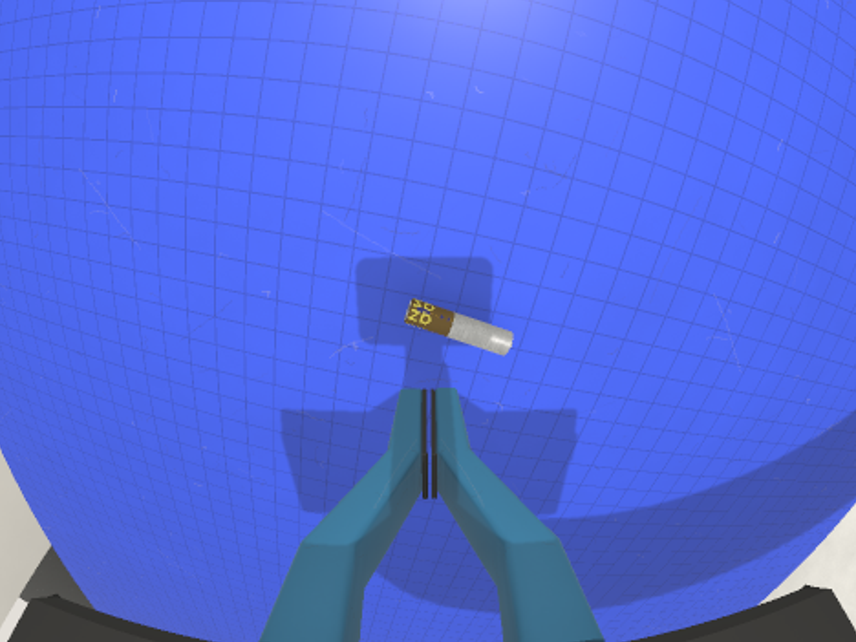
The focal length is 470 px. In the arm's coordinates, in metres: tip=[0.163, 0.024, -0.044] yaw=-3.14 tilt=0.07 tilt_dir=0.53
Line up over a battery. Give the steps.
Battery: at (458, 326)
Spot straight below the gripper: (435, 327)
Gap right in the picture: about 0.009 m
Gap up in the picture: about 0.000 m
Picture right, in the arm's axes = (cos(yaw), sin(yaw)) = (cos(-3.14), sin(-3.14)) = (-1.000, -0.002)
Picture up, in the arm's axes = (-sin(yaw), cos(yaw)) = (0.002, -1.000)
Move = gap right * picture right + gap up * picture up = 0.009 * (-1.000, -0.002) + 0.000 * (0.002, -1.000) = (-0.009, 0.000) m
Goal = tip + move = (0.163, 0.024) + (-0.009, 0.000) = (0.154, 0.024) m
Distance to move = sqrt((-0.009)^2 + 0.000^2) = 0.009 m
Lined up before moving (within 0.02 m)? 0.009 < 0.02, so yes
